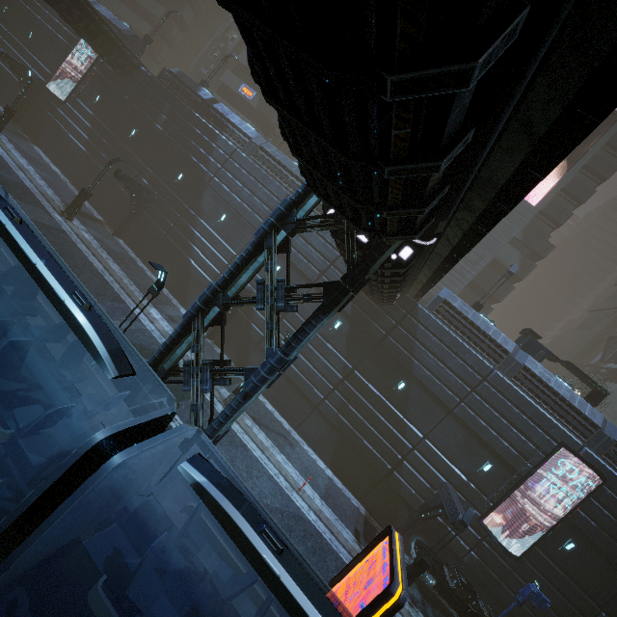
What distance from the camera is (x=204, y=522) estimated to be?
6.19 metres

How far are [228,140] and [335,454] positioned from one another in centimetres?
2500

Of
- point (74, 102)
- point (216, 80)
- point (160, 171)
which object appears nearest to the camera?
point (160, 171)

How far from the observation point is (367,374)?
20484 mm

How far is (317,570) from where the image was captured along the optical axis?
1258 cm

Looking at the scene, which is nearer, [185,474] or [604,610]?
[185,474]

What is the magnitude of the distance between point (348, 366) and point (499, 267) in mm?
22522

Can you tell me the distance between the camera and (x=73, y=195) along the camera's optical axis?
26.0 meters

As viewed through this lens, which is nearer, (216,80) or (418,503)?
(418,503)

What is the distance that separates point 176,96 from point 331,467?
103 ft

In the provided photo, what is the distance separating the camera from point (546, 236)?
31.2 m

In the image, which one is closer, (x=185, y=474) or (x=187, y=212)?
(x=185, y=474)

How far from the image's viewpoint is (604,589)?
54.6 feet

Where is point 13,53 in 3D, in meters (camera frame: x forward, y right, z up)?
(30.97, -29.57, 25.60)

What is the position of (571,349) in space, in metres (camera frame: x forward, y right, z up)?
(46.56, 39.65, -6.18)

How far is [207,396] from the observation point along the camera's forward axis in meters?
16.7

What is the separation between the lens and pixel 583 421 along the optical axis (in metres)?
17.8

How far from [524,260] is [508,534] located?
81.6 feet

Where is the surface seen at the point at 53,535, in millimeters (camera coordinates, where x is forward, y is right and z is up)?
(4676, -3865, -3441)

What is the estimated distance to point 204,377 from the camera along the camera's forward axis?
8.23 m

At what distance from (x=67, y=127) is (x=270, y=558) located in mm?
38015

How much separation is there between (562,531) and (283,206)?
76.0 ft

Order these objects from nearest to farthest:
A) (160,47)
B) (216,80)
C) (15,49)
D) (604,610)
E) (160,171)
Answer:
(604,610) < (160,171) < (15,49) < (216,80) < (160,47)
